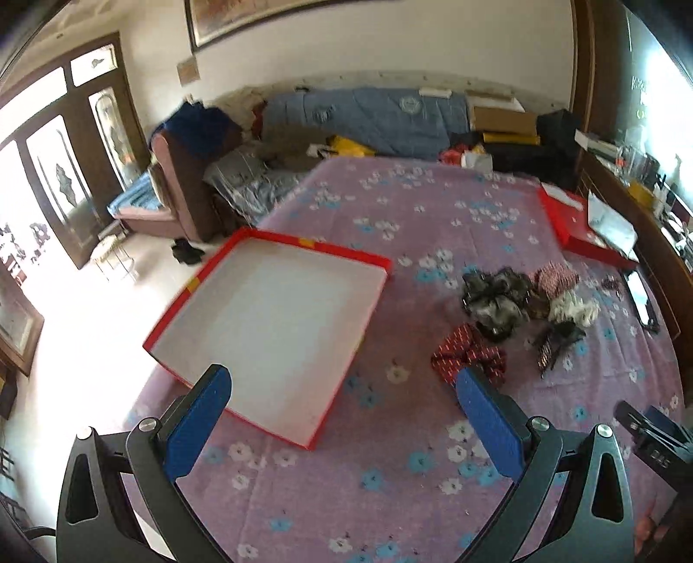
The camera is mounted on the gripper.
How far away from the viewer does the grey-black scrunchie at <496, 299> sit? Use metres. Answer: Its depth is about 0.276 m.
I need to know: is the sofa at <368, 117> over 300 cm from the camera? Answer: no
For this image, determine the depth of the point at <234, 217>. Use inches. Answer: It's 65.7 in away.
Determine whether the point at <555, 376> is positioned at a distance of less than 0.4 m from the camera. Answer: yes
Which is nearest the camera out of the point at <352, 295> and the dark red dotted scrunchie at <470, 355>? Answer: It looks like the dark red dotted scrunchie at <470, 355> is nearer.
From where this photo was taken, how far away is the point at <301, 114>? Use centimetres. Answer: About 153.3 cm.
